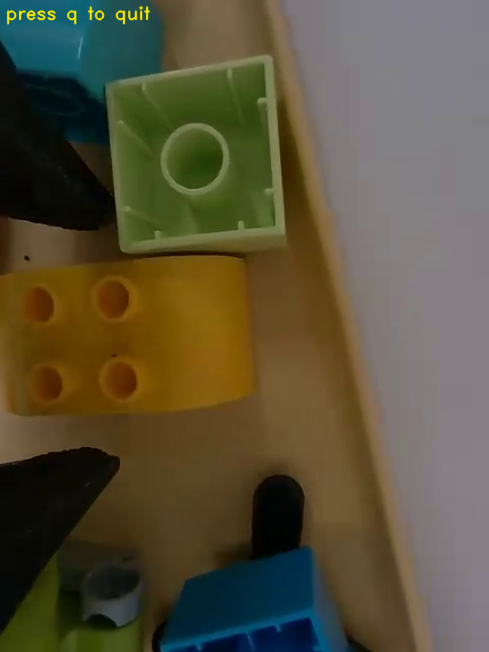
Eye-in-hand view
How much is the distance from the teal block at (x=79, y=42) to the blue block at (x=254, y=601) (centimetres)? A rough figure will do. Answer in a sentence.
Measured in 3D, the distance from the teal block at (x=79, y=42) to the blue block at (x=254, y=601) is 11 cm.

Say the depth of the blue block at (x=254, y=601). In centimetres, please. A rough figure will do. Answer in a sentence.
From where the picture was taken, the blue block at (x=254, y=601) is about 8 cm away.

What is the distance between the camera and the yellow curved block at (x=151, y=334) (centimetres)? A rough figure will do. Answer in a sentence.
The z-distance from the camera to the yellow curved block at (x=151, y=334) is 8 cm.

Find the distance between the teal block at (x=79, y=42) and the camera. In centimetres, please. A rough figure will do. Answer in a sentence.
The photo places the teal block at (x=79, y=42) at a depth of 7 cm.

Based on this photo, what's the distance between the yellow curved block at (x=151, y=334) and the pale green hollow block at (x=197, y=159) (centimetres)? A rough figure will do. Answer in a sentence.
A straight line from the yellow curved block at (x=151, y=334) to the pale green hollow block at (x=197, y=159) would be 4 cm long.

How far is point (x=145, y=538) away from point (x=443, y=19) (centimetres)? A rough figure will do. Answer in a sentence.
The segment joining point (x=145, y=538) and point (x=443, y=19) has a length of 15 cm.

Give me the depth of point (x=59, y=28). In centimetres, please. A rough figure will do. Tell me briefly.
Point (x=59, y=28) has a depth from the camera of 7 cm.

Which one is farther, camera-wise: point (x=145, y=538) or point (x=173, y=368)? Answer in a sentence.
Of point (x=145, y=538) and point (x=173, y=368), the one with the larger depth is point (x=145, y=538).

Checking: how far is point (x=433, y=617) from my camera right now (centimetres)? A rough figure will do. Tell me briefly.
Looking through the camera, point (x=433, y=617) is about 10 cm away.

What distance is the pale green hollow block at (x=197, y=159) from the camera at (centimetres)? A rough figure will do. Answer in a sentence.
Measured from the camera, the pale green hollow block at (x=197, y=159) is 8 cm away.

